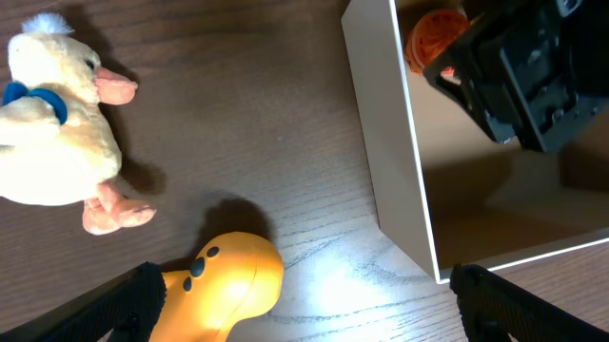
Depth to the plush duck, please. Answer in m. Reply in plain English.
I'd say 0.191 metres.
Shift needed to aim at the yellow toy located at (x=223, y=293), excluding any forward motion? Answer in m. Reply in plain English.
Adjust 0.055 metres left and 0.090 metres down.
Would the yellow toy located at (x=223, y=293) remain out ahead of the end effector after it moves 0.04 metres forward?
Yes.
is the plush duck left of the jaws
Yes.
